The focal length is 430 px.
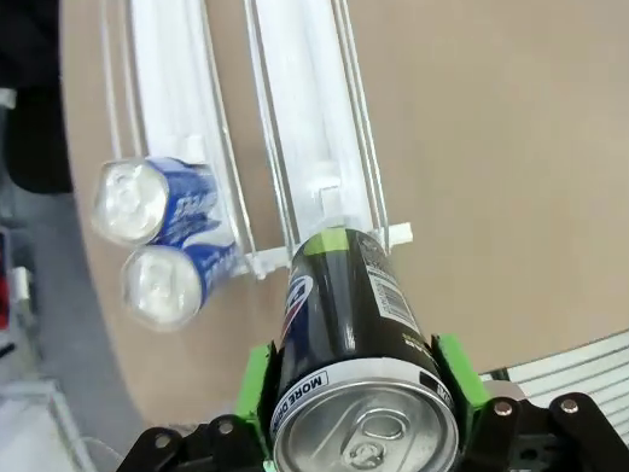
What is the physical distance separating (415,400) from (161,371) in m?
0.357

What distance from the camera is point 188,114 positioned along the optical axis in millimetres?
364

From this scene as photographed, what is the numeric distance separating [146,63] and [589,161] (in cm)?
44.0

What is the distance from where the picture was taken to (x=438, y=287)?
1.293 ft

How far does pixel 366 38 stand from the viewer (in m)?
0.360

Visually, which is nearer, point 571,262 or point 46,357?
point 571,262

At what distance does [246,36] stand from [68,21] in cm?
19.2

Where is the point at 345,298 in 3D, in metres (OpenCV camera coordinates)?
(0.011, 0.021, 0.146)

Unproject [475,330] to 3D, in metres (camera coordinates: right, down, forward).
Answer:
(0.156, 0.093, 0.400)

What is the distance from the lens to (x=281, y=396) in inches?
4.73

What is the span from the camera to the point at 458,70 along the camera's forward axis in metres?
0.365

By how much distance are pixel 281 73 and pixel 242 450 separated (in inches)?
12.77

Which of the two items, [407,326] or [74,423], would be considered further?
[74,423]

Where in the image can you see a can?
[341, 291]

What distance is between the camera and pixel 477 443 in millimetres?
90

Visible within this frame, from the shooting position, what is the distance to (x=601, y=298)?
39.8 centimetres

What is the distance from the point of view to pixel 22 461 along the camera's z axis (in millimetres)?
1112

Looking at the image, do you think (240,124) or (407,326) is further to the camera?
(240,124)
